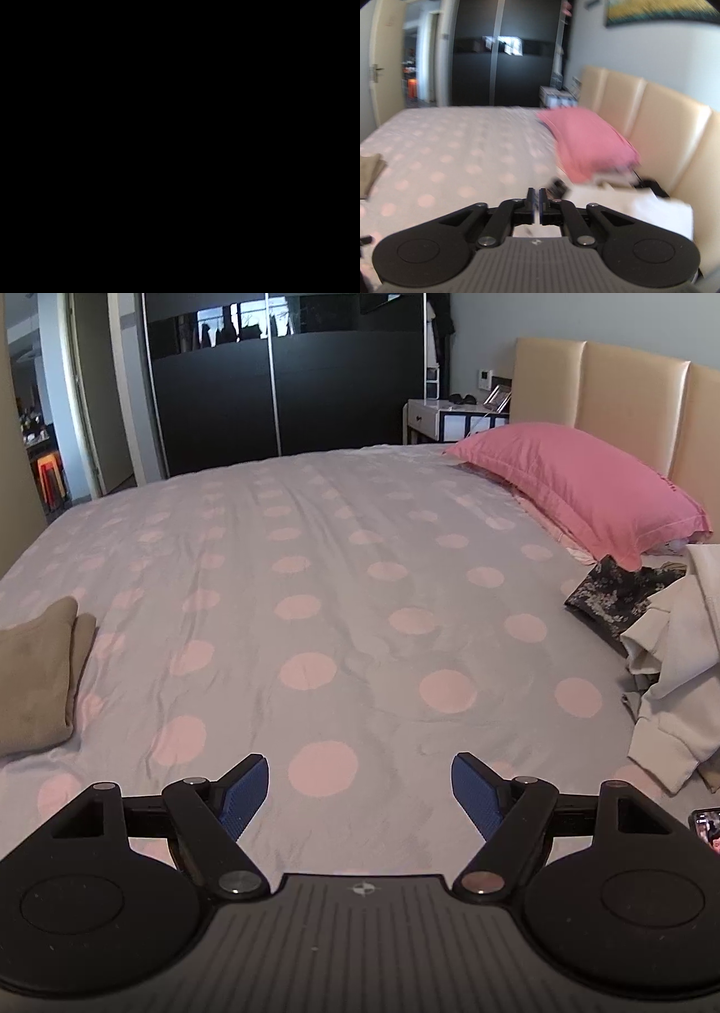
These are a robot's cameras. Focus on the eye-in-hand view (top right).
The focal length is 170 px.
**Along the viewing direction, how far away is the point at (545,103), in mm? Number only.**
2033

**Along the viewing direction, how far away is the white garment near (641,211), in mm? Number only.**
338

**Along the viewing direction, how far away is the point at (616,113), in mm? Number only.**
1140

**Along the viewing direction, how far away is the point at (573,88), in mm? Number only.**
2186

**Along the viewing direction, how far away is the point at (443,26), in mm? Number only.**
1752

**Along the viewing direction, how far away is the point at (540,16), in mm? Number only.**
1983

